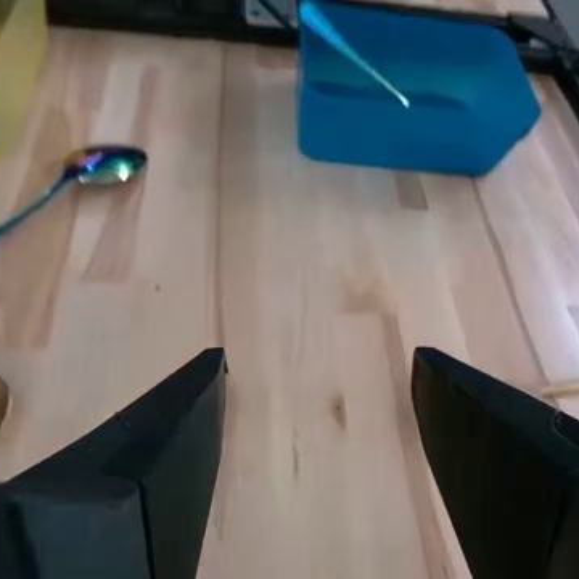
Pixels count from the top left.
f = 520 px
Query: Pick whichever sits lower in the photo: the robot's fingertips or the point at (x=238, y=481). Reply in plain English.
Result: In the photo, the point at (x=238, y=481) appears lower than the robot's fingertips.
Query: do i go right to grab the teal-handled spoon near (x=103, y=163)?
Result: no
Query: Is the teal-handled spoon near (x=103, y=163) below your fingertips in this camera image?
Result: No.
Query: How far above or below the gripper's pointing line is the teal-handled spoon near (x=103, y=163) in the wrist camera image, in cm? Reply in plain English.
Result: Looking through the wrist camera, the vertical separation between the gripper's forward line and the teal-handled spoon near (x=103, y=163) is 0.6 cm up.
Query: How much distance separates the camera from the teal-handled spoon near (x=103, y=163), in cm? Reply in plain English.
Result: The distance between the lens and the teal-handled spoon near (x=103, y=163) is 37.3 cm.
